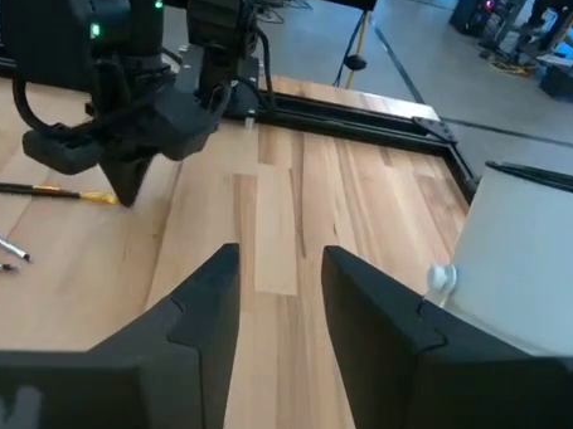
- Could you work out the distance between the table at [278, 245] and the spot at pixel [470, 48]?
- 483.0 centimeters
- Is the white jug at [555, 262] nearer to the point the photo was taken from than the spot at pixel [212, 196]? (yes/no)
- yes
- Has the spot at pixel [105, 198] got more than 16 centimeters of space between it and the camera? (yes/no)
- yes
- I want the one farther from the camera, the table at [278, 245] or the spot at pixel [496, 130].
- the spot at pixel [496, 130]
- How far from the camera would you say the spot at pixel [142, 125] is?
- 31.9 centimeters
